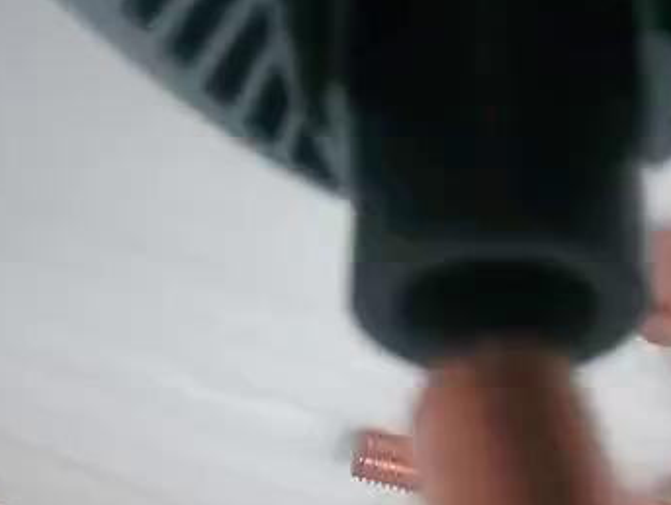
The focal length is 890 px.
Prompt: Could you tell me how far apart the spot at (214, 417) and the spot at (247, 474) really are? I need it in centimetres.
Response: Straight line: 1.8 centimeters.

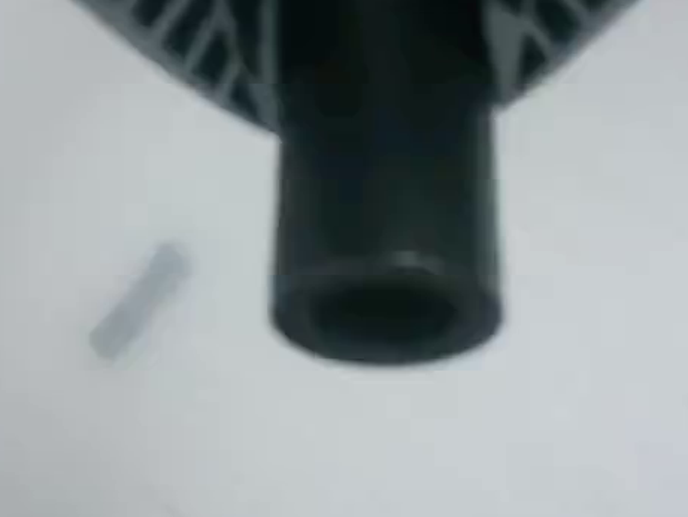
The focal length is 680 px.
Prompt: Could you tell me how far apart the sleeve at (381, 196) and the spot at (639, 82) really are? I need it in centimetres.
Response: Straight line: 22.3 centimeters.

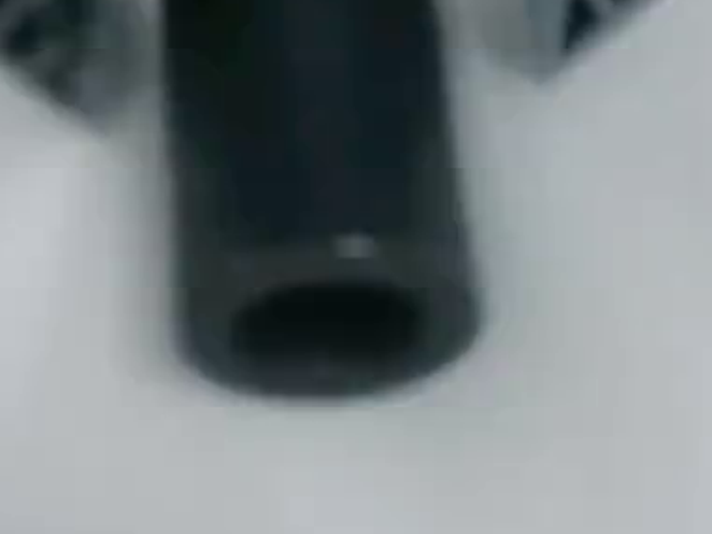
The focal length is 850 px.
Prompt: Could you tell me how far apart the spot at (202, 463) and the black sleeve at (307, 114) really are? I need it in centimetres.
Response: Straight line: 6.9 centimeters.

